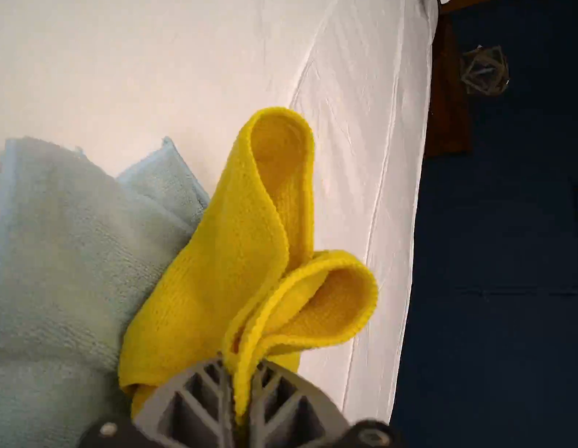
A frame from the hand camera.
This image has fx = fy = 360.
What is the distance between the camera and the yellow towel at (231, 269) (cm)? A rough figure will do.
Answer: I'd estimate 12 cm.
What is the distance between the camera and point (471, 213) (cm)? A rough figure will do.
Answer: I'd estimate 151 cm.
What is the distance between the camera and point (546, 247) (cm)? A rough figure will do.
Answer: I'd estimate 126 cm.
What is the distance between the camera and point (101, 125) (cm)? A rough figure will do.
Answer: I'd estimate 17 cm.
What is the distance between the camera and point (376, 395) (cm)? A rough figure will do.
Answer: I'd estimate 46 cm.
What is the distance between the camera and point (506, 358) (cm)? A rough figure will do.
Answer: I'd estimate 114 cm.
